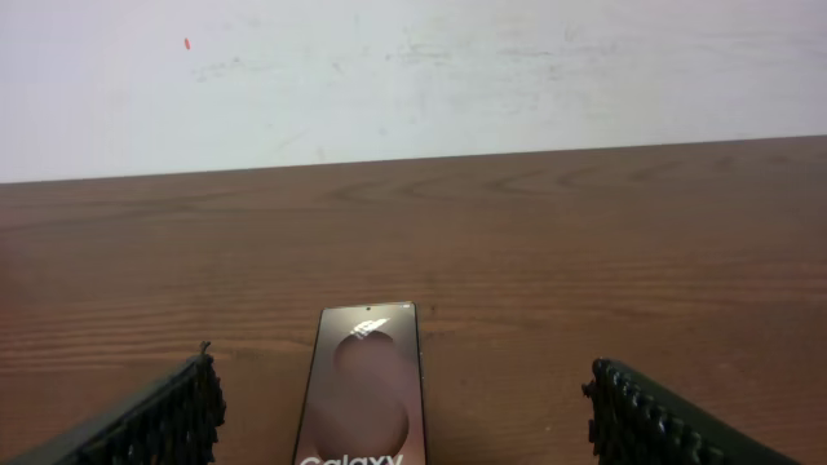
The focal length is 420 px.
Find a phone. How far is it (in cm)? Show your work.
Position in the image: (363, 412)
Edge pixels: (308, 383), (420, 383)
Size in pixels = 420 − 308 = 112 px
Real size ≈ 7.6 cm
Distance = focal length × real size / size in pixels = 420 × 7.6 / 112 = 28.5 cm
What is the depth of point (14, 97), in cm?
51.3
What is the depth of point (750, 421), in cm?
25.6
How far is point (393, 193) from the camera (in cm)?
52.2
